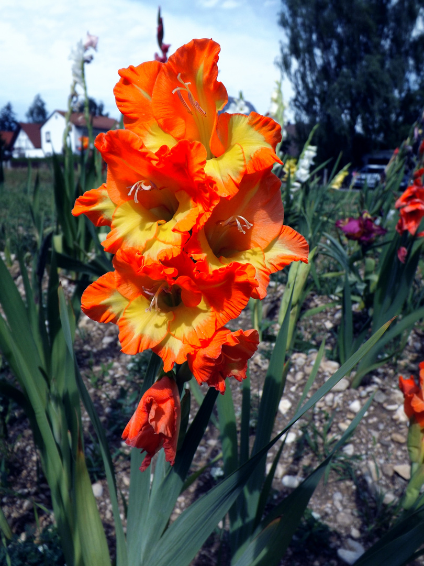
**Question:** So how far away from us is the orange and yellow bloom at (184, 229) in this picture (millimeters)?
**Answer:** 302

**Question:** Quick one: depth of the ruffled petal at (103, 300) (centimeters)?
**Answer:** 33.4

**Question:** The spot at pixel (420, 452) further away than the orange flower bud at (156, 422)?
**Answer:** Yes.

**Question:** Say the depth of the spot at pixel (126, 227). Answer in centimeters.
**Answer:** 32.3

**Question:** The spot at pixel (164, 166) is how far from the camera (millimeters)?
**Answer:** 307

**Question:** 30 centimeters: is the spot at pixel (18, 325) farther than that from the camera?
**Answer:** Yes.

